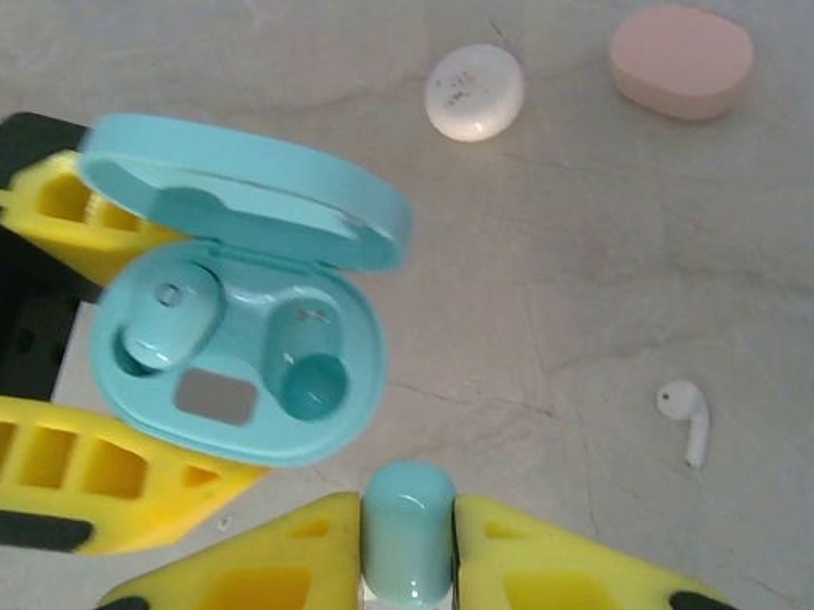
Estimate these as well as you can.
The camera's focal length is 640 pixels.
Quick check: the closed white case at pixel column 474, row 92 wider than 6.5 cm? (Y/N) N
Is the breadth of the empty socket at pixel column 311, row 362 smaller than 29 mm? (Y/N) Y
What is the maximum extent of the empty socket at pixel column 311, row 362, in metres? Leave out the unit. 0.024
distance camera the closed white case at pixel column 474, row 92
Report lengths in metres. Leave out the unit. 0.301
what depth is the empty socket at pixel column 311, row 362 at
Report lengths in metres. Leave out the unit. 0.125
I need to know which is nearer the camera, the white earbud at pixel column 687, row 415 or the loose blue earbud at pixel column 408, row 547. loose blue earbud
